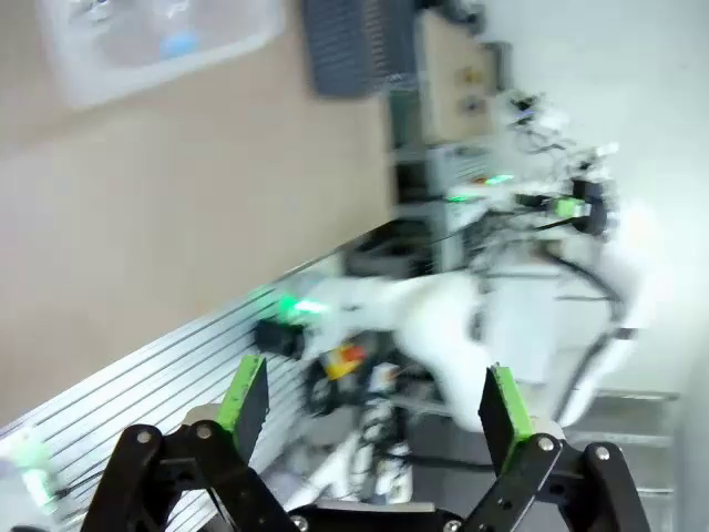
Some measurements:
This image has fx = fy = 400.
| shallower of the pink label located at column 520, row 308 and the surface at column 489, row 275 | not in the image |
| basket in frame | yes |
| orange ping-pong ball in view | no |
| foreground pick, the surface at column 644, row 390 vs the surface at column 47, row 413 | the surface at column 47, row 413 |
